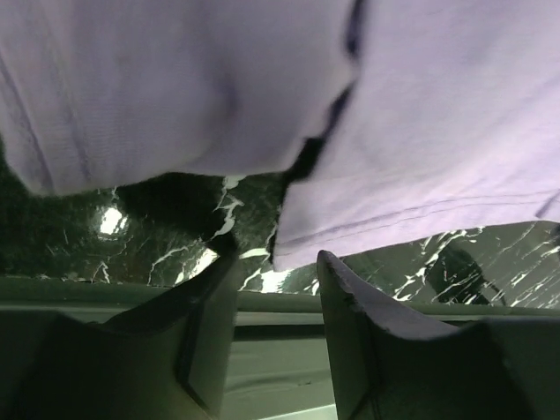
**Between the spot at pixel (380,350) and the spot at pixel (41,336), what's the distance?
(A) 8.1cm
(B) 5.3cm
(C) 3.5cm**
(B) 5.3cm

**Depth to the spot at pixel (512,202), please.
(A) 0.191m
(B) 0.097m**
(A) 0.191m

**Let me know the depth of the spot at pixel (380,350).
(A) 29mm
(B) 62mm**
(B) 62mm

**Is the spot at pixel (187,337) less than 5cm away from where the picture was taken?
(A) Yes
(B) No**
(B) No

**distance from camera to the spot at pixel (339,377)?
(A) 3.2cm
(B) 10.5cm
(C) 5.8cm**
(B) 10.5cm

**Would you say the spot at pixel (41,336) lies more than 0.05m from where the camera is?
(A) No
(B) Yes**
(A) No

